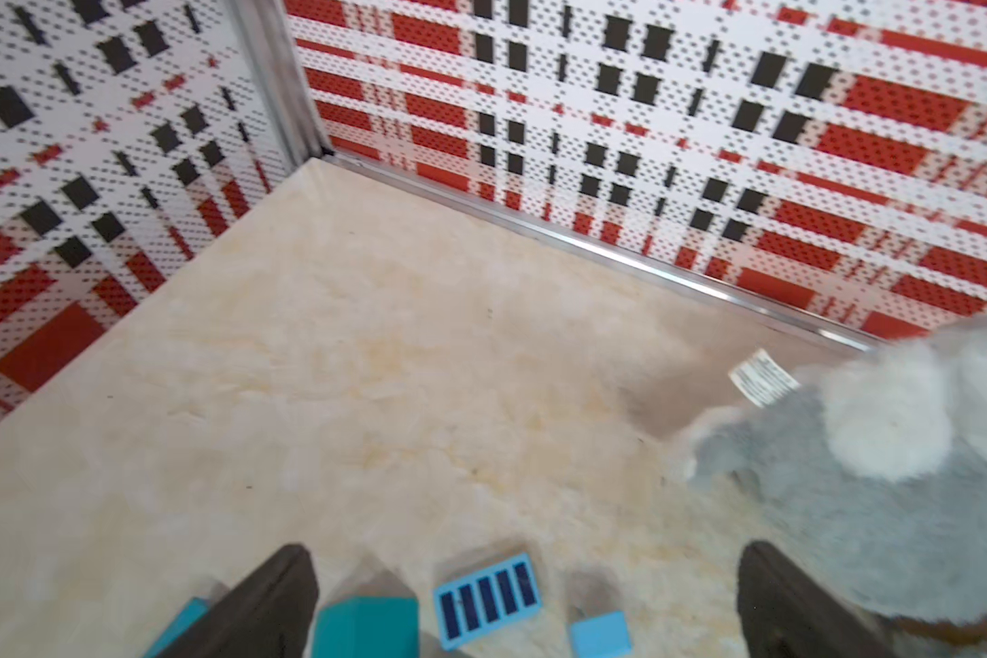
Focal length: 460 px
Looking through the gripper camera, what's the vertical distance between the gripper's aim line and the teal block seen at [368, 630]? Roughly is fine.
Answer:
6 in down
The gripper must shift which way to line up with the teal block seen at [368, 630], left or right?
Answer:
left
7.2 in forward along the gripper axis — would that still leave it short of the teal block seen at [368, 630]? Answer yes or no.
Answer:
no
